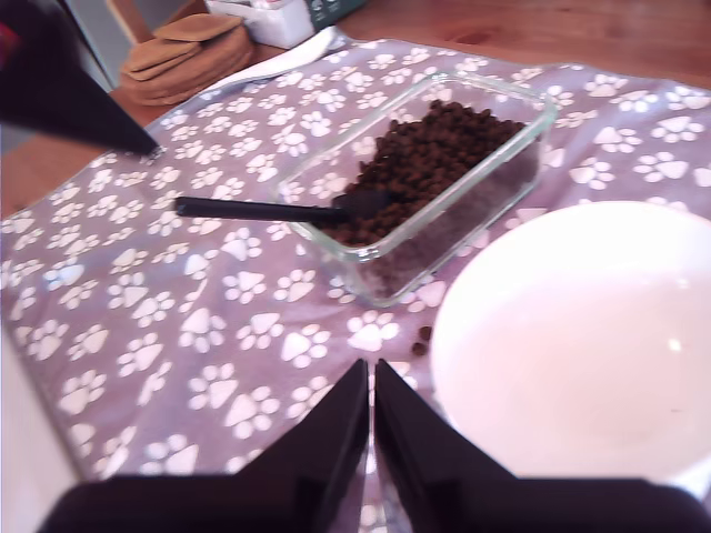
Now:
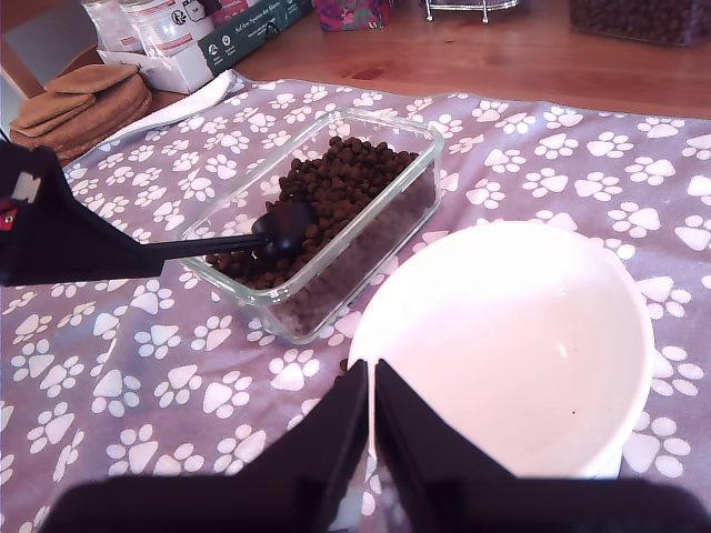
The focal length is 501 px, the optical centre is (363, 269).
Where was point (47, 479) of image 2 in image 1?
[133, 402]
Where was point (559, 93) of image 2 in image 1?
[686, 72]
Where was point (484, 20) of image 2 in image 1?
out of view
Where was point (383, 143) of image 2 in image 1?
[487, 110]
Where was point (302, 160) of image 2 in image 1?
[400, 122]
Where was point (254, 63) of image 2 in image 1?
[357, 21]
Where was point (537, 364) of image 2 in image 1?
[639, 358]
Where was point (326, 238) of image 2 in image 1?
[419, 203]
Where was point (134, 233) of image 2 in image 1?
[228, 182]
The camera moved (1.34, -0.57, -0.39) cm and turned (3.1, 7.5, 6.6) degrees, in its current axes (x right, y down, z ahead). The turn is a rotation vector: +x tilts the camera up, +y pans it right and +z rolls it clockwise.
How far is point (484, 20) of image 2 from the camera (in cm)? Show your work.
In image 1: out of view, so can't triangulate
Depth ≈ 60.7 cm
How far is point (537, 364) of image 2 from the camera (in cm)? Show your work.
In image 1: (639, 358)
Lens distortion: small
Corrected for the turn = (639, 358) rotated by (-3.1, -7.5, -6.6) degrees = (570, 353)
Disparity in x = 570 - 537 = 33 px
Pixels from centre = 570 - 363 = 207 px
Depth = (focal length × move right - pixels from centre × move ahead) / disparity = (501 × 1.34 - 207 × (-0.39)) / 33 = (671.34 - (-80.73)) / 33 = 752.07 / 33 = 22.8 cm
